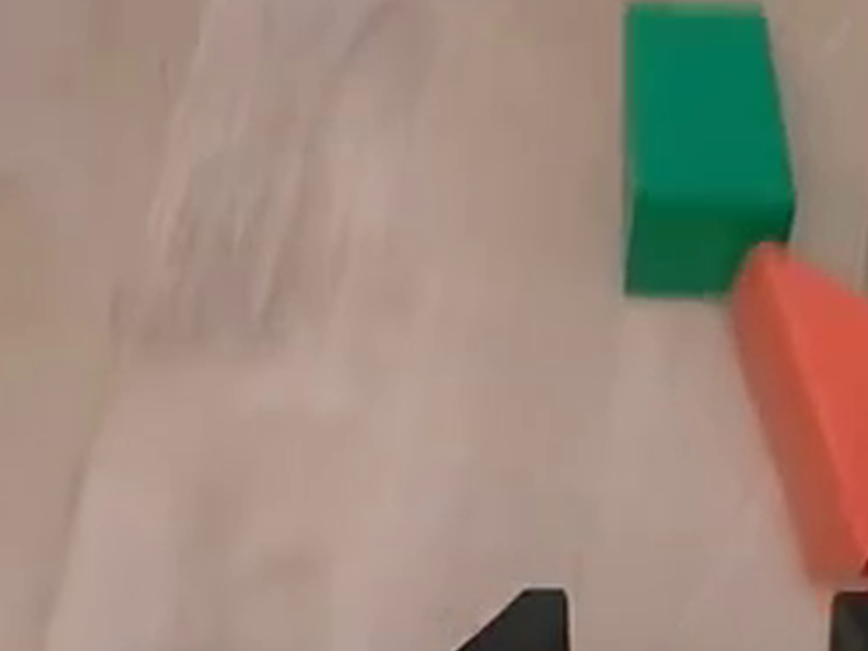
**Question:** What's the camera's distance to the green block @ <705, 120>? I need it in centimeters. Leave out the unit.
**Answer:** 21.3

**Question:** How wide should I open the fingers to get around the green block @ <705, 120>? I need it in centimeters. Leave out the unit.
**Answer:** 2.9

